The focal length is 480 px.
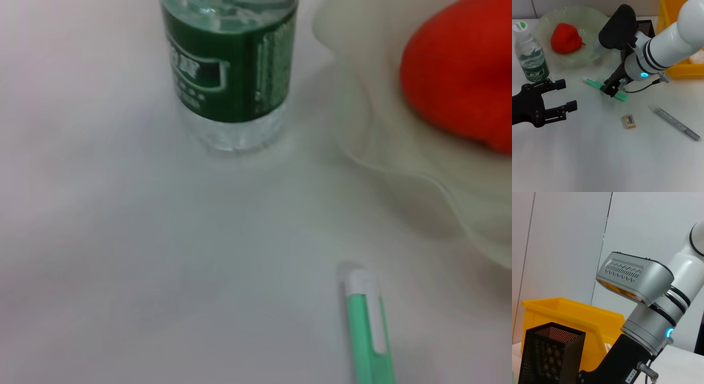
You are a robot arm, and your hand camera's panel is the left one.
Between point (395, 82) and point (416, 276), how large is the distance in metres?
0.12

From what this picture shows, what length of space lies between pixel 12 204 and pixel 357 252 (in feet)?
0.55

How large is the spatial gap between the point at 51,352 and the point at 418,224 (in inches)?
6.93

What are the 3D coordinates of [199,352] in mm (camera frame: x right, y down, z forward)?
(-26, 67, 204)

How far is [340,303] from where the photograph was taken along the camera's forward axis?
21.7cm

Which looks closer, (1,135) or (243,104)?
(243,104)

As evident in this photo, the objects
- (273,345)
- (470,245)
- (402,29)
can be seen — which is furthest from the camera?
(402,29)

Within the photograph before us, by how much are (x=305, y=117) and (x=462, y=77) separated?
0.08 metres

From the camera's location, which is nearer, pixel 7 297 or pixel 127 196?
pixel 7 297

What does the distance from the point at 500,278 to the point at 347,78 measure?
0.12m

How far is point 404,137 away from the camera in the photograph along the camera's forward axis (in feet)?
0.87

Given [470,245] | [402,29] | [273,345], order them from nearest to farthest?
[273,345] → [470,245] → [402,29]

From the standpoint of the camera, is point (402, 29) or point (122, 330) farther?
point (402, 29)

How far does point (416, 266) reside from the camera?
0.23 meters

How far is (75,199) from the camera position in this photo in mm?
240

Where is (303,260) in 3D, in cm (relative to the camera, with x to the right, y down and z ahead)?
(2.0, 3.2, 22.7)

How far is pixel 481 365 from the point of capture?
205 millimetres

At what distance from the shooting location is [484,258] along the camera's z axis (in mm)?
232

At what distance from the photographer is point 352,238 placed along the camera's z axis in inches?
9.25

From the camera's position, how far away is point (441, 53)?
236 millimetres

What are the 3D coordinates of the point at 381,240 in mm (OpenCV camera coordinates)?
(58, 23, 235)

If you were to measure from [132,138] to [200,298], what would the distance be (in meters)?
0.10

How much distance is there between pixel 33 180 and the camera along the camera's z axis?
24.6 centimetres
